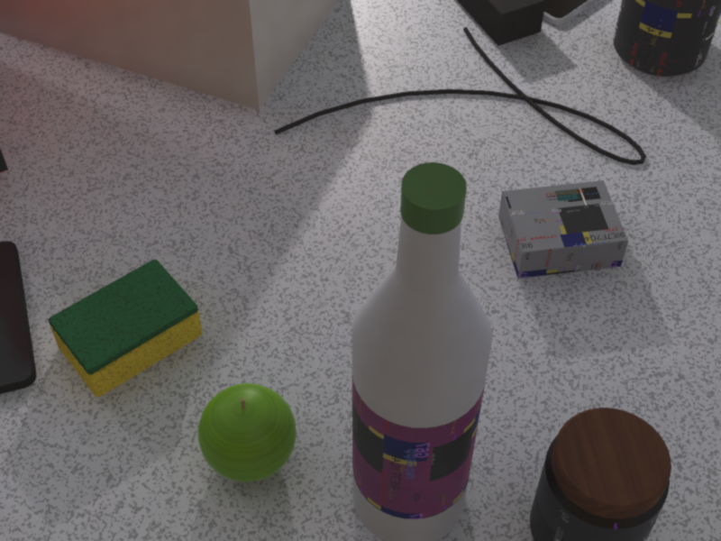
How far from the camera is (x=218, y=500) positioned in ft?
2.358

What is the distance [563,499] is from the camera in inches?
24.81

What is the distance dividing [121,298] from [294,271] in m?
0.140

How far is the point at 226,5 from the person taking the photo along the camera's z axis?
88.6 centimetres

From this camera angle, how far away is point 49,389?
30.50 inches

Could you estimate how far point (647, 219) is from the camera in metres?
0.882

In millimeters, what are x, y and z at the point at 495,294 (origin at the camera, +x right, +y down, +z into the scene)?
(105, 19, 831)

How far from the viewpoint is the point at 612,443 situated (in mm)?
634

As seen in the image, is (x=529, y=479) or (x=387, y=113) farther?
(x=387, y=113)

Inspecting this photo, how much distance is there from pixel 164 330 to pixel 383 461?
224mm

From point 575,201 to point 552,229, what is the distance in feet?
0.120

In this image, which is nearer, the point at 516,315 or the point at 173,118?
the point at 516,315

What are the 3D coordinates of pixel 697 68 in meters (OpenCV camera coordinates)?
(0.313, -0.188, 0.992)

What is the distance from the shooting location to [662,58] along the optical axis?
0.972 m

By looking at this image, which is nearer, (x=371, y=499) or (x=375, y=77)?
(x=371, y=499)

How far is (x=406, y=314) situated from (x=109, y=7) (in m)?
0.542

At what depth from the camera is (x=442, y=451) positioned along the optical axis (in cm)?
60.7
